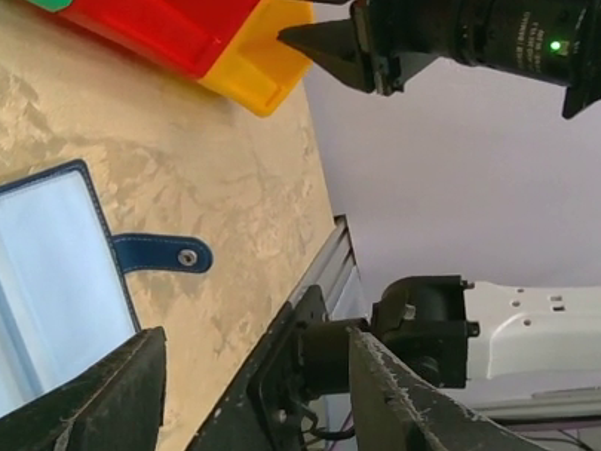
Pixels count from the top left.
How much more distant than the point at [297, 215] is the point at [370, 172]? 0.143 metres
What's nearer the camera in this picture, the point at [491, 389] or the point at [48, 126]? the point at [48, 126]
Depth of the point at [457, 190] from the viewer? 0.725 metres
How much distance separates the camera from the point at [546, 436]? 0.757 metres
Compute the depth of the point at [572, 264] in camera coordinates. 0.722 metres
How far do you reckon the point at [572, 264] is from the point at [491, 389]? 0.200 metres
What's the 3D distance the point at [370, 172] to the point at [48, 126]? 0.520 metres
